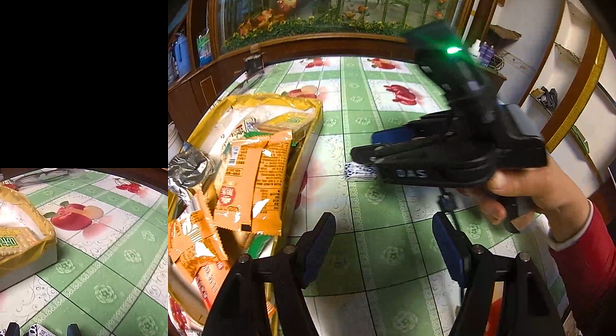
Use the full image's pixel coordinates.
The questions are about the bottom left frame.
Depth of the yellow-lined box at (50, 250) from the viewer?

In camera coordinates, the yellow-lined box at (50, 250) has a depth of 0.159 meters.

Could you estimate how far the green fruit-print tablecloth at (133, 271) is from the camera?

The distance between the camera and the green fruit-print tablecloth at (133, 271) comes out to 0.182 meters.

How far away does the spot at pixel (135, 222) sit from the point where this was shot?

From the viewpoint of this photo, the spot at pixel (135, 222) is 0.256 meters away.

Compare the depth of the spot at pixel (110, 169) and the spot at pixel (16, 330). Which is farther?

Comparing the spot at pixel (110, 169) with the spot at pixel (16, 330), the object at greater depth is the spot at pixel (110, 169).

